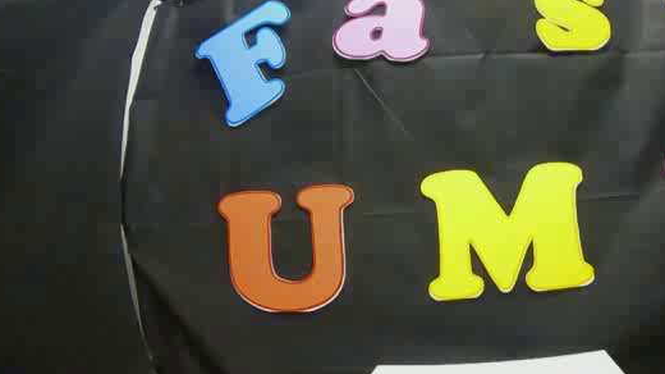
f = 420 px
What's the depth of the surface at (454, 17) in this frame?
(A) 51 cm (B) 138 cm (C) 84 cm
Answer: C
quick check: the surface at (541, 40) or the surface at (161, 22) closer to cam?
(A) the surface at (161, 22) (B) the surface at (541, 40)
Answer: B
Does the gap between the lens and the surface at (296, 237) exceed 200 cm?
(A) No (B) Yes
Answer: A
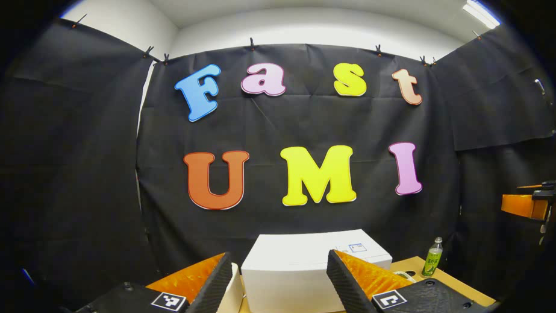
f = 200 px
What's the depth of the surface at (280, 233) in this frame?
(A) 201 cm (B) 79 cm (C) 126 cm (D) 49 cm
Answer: B
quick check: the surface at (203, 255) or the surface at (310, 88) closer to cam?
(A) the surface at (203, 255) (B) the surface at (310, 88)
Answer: A
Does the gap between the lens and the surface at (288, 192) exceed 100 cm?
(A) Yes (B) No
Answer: B
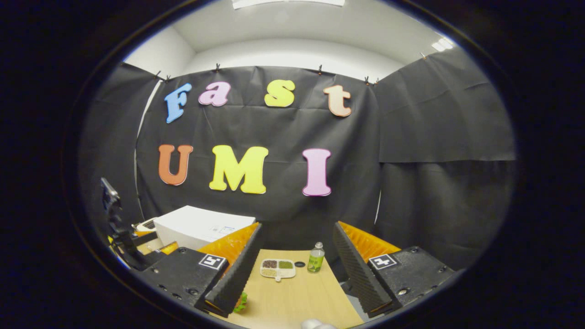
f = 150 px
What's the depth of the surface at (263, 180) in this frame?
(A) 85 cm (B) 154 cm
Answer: A
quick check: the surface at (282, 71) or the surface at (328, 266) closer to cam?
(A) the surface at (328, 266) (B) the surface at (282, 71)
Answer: A
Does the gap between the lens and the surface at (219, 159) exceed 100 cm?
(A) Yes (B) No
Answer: B
